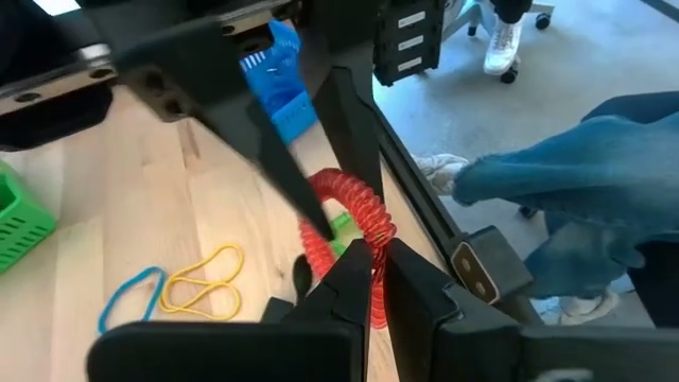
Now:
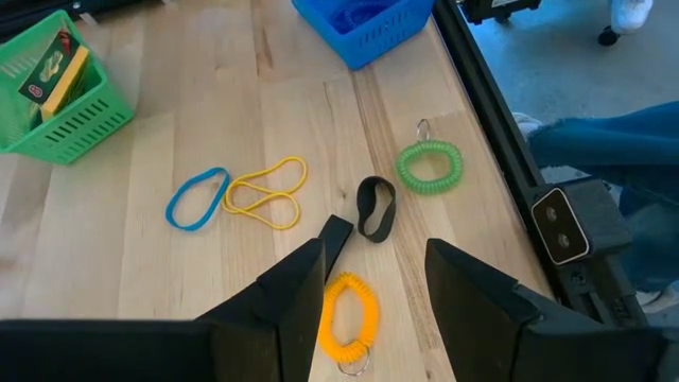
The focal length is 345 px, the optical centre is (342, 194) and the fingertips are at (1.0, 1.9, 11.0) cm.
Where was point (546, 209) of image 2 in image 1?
[462, 260]
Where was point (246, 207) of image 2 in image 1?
[185, 304]
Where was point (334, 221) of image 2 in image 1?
[274, 302]
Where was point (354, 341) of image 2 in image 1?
out of view
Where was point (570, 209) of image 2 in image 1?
[477, 261]
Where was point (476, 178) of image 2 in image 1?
[404, 238]
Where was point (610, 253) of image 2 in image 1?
[517, 293]
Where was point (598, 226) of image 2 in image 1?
[502, 272]
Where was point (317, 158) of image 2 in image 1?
[252, 241]
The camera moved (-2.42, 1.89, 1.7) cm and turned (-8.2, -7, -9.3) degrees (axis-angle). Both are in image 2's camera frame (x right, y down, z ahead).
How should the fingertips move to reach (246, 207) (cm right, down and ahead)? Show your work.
Same point in image 1: (185, 304)
Lens distortion: small, but the point shifts too little to triangulate reliably
Depth ≈ 30.2 cm
Right of the camera = (x - centre x) · depth / focal length = (246 - 342) · 30.2 / 345 = -8.4 cm
Down from the camera = (y - centre y) · depth / focal length = (207 - 194) · 30.2 / 345 = 1.1 cm
From the fingertips = (right, down, depth) - fingertips = (-8.4, 1.1, 30.2) - (1.0, 1.9, 11.0) = (-9.4, -0.8, 19.2) cm
Would the fingertips close on that exact spot? no
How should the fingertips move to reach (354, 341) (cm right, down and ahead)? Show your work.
Same point in image 1: out of view, so can't triangulate
Depth ≈ 24.1 cm
Right of the camera = (x - centre x) · depth / focal length = (354 - 342) · 24.1 / 345 = 0.8 cm
Down from the camera = (y - centre y) · depth / focal length = (341 - 194) · 24.1 / 345 = 10.3 cm
From the fingertips = (right, down, depth) - fingertips = (0.8, 10.3, 24.1) - (1.0, 1.9, 11.0) = (-0.2, 8.4, 13.1) cm
Would the fingertips close on that exact spot? no
